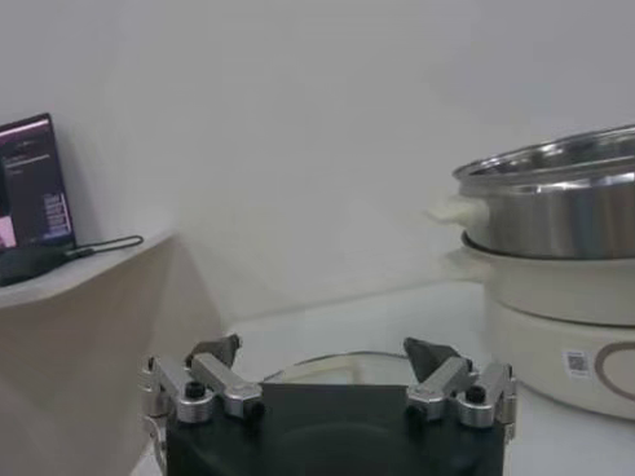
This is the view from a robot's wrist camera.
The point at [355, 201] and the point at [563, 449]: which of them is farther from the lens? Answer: the point at [355, 201]
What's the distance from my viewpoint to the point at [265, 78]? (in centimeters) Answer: about 74.8 cm
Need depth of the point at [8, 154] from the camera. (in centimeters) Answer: about 79.3 cm
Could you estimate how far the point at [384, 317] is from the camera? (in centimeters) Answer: about 68.0 cm
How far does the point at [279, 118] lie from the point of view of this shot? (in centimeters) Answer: about 75.7 cm
